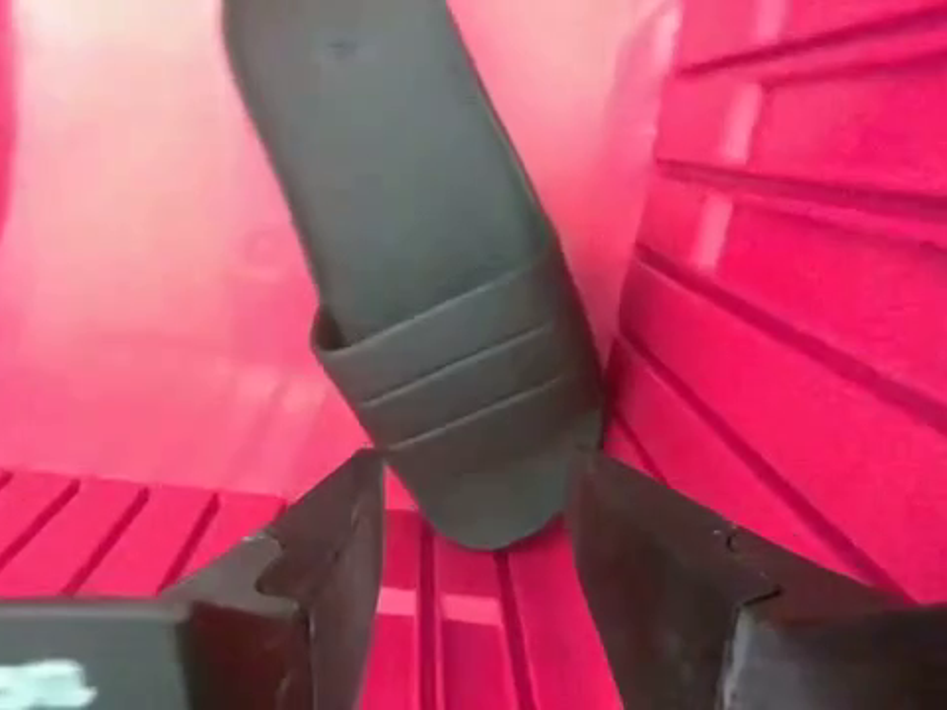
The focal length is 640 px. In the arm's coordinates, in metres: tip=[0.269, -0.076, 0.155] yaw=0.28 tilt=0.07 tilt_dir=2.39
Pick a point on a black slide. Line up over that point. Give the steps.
Black slide: pixel (450, 332)
Where the gripper would land: (462, 327)
Error right in the image ≈ -0.004 m
Error up in the image ≈ -0.002 m
Image right, in the arm's axes = (cos(yaw), sin(yaw)) = (cos(0.28), sin(0.28)) = (0.961, 0.276)
Image up, in the arm's axes = (-sin(yaw), cos(yaw)) = (-0.276, 0.961)
Move = error right * image right + error up * image up = -0.004 * (0.961, 0.276) + (-0.002) * (-0.276, 0.961) = (-0.003, -0.003) m
Target = tip + move = (0.269, -0.076) + (-0.003, -0.003) = (0.266, -0.079) m
Distance to move = sqrt((-0.003)^2 + (-0.003)^2) = 0.004 m
Lined up already (within 0.02 m)? 0.004 < 0.02, so yes
